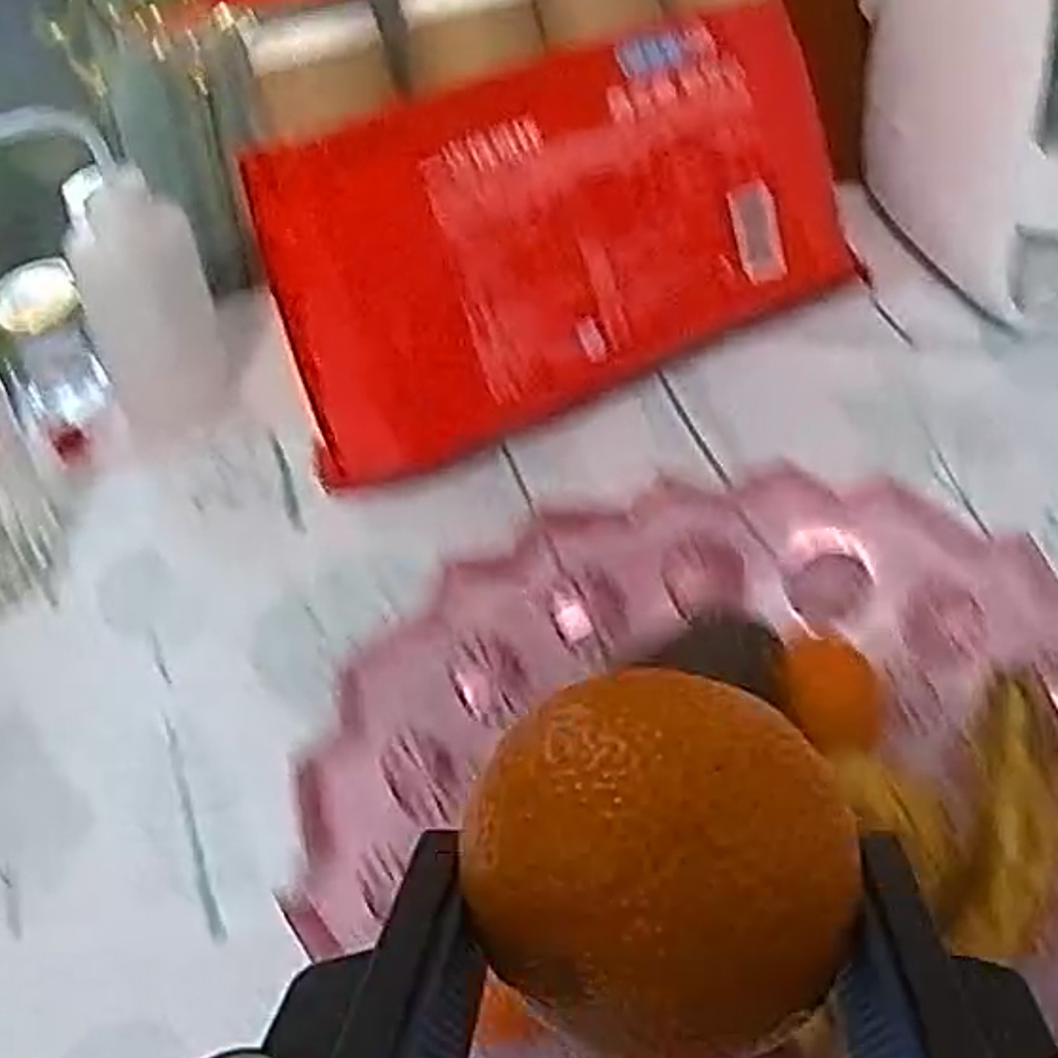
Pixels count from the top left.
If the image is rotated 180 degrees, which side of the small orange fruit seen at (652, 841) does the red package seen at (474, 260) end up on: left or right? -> right
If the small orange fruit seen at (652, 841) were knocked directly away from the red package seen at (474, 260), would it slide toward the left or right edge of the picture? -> right
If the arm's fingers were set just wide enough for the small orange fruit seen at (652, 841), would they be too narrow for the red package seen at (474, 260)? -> yes
